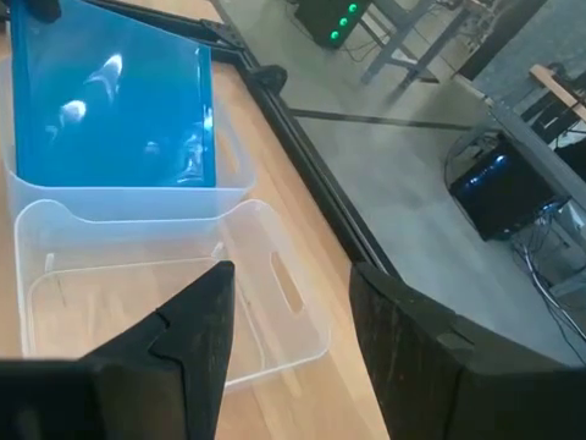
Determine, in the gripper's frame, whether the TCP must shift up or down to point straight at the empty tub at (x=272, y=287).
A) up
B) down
B) down
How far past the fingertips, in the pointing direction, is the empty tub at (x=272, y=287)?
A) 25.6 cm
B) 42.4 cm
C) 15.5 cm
A) 25.6 cm
